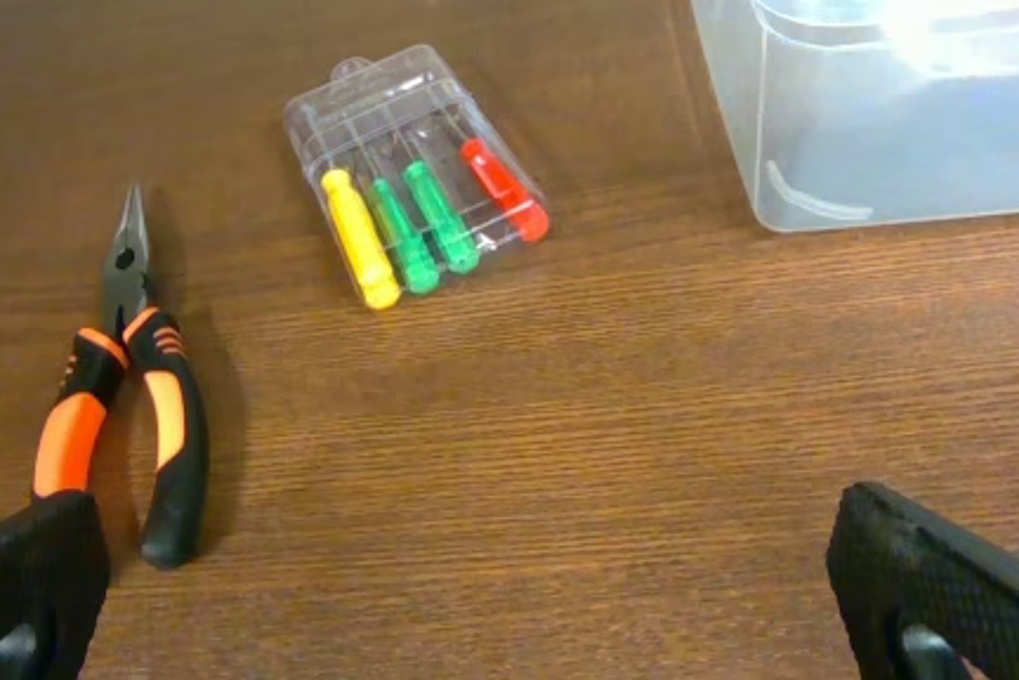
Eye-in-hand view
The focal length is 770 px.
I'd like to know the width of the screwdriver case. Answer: about 7.1 cm
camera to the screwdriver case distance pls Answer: about 28.2 cm
